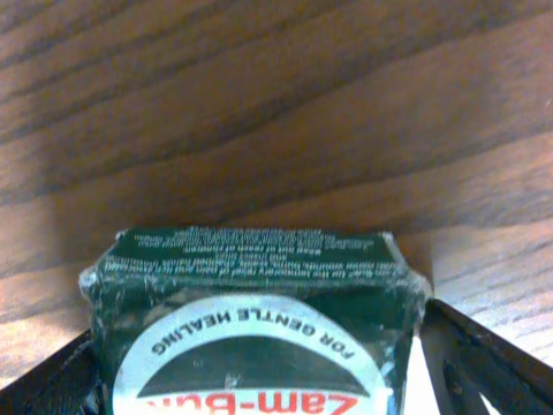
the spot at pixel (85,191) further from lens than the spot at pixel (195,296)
Yes
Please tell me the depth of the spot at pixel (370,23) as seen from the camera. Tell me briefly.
The distance between the lens and the spot at pixel (370,23) is 7.7 cm.
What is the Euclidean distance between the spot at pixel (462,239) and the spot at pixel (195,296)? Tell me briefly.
Between the spot at pixel (462,239) and the spot at pixel (195,296), the distance is 6.5 cm.
